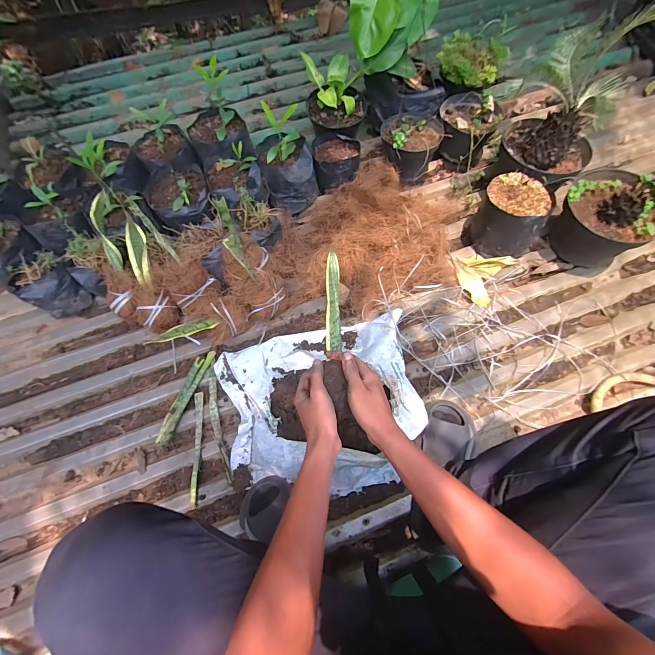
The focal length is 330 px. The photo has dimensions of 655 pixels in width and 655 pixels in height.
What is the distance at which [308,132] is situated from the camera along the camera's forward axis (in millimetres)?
1058

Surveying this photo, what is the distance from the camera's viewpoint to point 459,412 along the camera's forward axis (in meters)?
0.699

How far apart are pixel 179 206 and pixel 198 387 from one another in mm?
454

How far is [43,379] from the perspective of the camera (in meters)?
0.787

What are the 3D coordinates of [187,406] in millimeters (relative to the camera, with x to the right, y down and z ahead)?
(-318, 179, 744)

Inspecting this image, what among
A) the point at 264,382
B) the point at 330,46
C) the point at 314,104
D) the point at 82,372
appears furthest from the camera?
the point at 330,46

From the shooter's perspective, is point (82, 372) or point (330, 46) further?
point (330, 46)

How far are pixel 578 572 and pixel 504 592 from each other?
8.5 cm

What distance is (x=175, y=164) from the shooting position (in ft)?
2.775

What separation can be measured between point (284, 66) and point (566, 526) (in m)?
1.515

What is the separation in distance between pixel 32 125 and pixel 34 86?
0.679ft

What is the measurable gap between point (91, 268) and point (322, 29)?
124.2 cm

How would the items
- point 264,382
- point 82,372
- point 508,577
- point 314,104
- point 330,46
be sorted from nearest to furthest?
point 508,577
point 264,382
point 82,372
point 314,104
point 330,46

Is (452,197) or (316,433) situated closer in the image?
(316,433)

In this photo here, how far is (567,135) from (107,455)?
1275 mm

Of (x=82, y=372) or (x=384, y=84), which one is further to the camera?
(x=384, y=84)

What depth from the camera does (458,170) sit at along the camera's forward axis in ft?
3.133

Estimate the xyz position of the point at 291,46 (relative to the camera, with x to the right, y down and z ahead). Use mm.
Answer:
(-136, -1084, 1272)

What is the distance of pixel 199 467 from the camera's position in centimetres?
69.7

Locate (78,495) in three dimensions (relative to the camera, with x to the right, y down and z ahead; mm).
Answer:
(-519, 350, 684)

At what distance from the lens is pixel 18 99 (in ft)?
3.822

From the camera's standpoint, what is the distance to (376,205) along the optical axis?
0.852 meters

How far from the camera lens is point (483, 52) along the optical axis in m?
0.930
